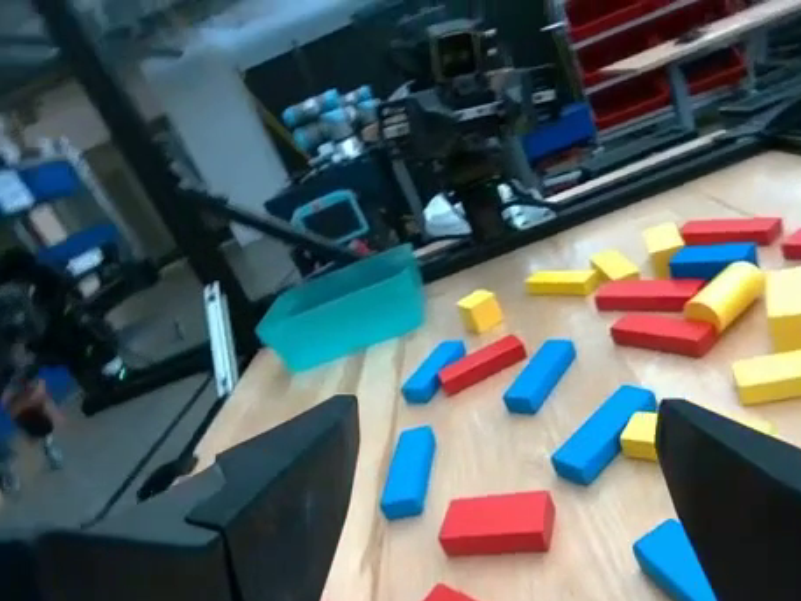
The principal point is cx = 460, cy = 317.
Could you work out the 3D offset from the gripper's fingertips to the yellow bar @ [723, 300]? Three numbers please, in cm, along the camera axes: x right, y down, z forward.
Answer:
(17.3, -3.2, 29.0)
